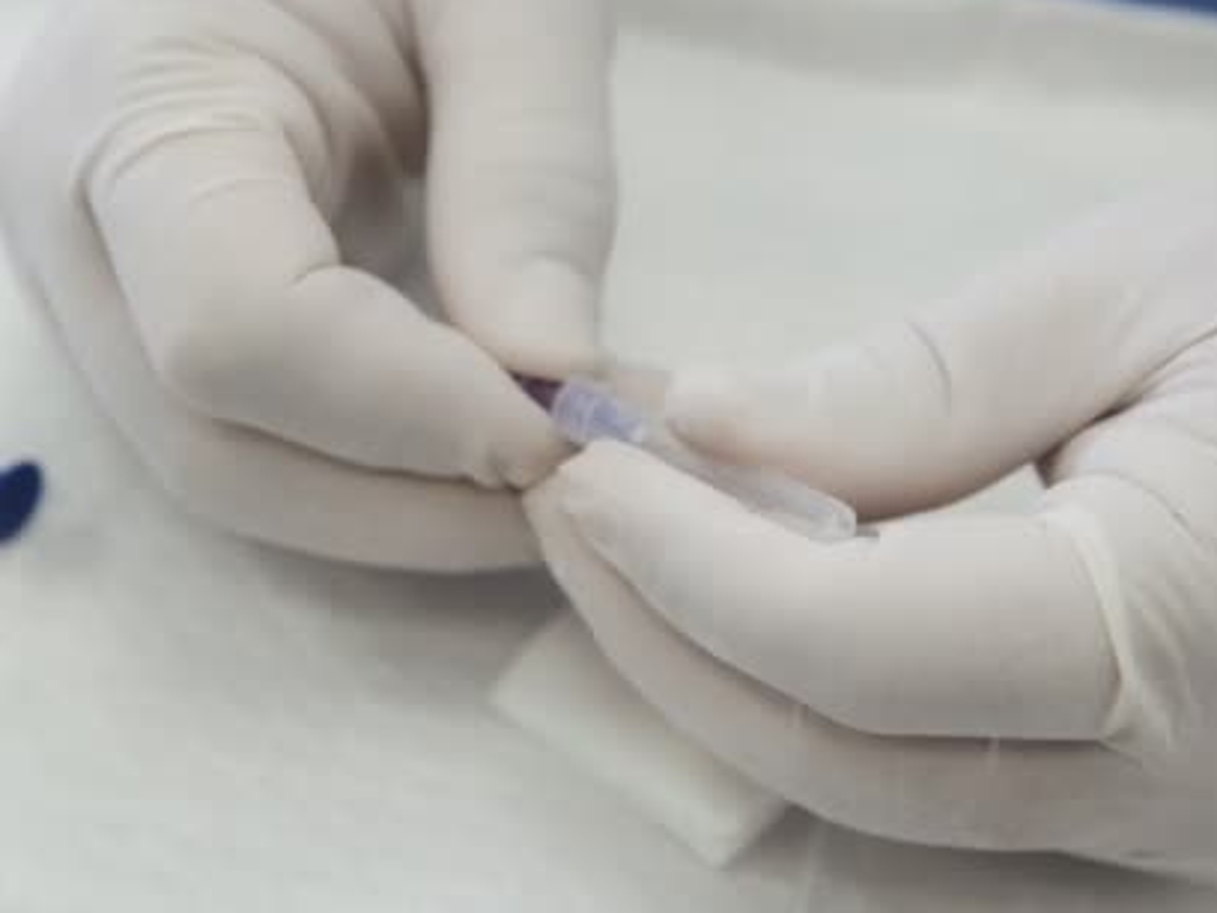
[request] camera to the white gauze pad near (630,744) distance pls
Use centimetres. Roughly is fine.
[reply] Around 35 centimetres
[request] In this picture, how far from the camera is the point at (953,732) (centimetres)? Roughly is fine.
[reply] Around 32 centimetres
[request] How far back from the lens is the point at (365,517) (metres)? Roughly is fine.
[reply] Around 0.36 metres
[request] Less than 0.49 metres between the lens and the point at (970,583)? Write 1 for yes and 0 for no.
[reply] 1
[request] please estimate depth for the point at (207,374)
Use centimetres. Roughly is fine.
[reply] Around 34 centimetres
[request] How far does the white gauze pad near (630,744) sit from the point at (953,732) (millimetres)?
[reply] Around 53 millimetres
